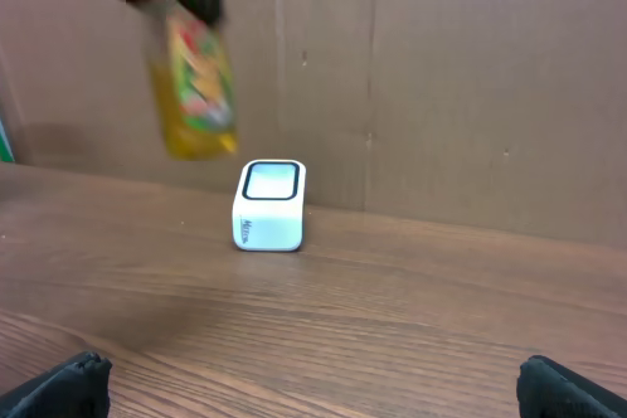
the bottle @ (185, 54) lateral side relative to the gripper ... left
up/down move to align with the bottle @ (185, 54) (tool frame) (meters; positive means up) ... 0.061
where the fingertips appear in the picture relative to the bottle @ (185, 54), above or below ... below
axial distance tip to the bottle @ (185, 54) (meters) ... 0.245
